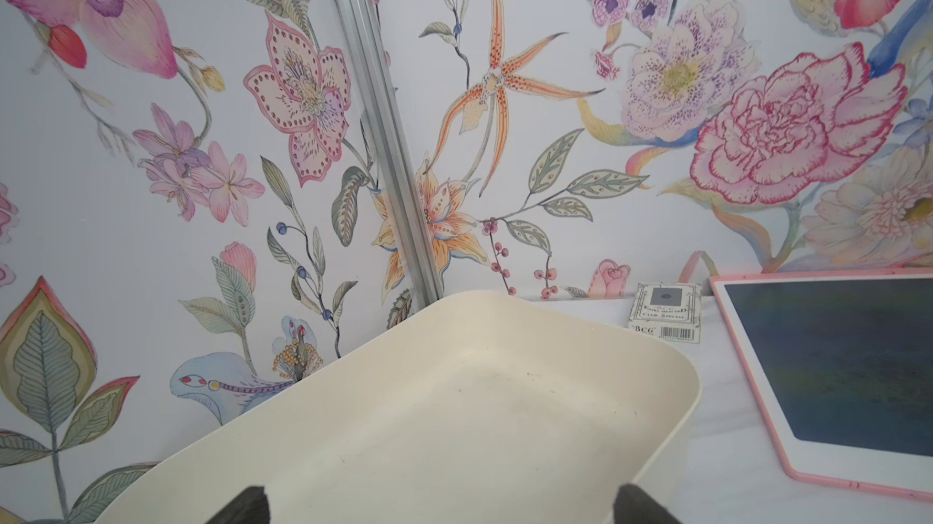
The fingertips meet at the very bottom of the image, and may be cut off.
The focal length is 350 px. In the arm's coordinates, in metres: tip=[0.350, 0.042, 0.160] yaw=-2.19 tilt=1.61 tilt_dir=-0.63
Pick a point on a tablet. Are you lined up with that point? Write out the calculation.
Tablet: pixel (842, 339)
Where the gripper would land if lowered straight down: below the image
Offset right in the image ≈ 0.324 m
Offset up in the image ≈ 0.200 m
Image right, in the arm's axes = (cos(yaw), sin(yaw)) = (cos(-2.19), sin(-2.19)) = (-0.580, -0.814)
Image up, in the arm's axes = (-sin(yaw), cos(yaw)) = (0.814, -0.580)
Move = offset right · image right + offset up · image up = 0.324 · (-0.580, -0.814) + 0.200 · (0.814, -0.580) = (-0.025, -0.380) m
Goal = tip + move = (0.350, 0.042) + (-0.025, -0.380) = (0.325, -0.338) m
Distance to move = √((-0.025)² + (-0.380)²) = 0.381 m
Lined up (within 0.02 m)? 0.381 ≥ 0.02, so no
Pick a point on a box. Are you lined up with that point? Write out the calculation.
Box: pixel (666, 305)
Where the gripper would land if lowered straight down: below the image
Offset right in the image ≈ 0.223 m
Offset up in the image ≈ 0.287 m
Image right, in the arm's axes = (cos(yaw), sin(yaw)) = (cos(-2.19), sin(-2.19)) = (-0.580, -0.814)
Image up, in the arm's axes = (-sin(yaw), cos(yaw)) = (0.814, -0.580)
Move = offset right · image right + offset up · image up = 0.223 · (-0.580, -0.814) + 0.287 · (0.814, -0.580) = (0.104, -0.348) m
Goal = tip + move = (0.350, 0.042) + (0.104, -0.348) = (0.454, -0.306) m
Distance to move = √(0.104² + (-0.348)²) = 0.363 m
Lined up (within 0.02 m)? 0.363 ≥ 0.02, so no
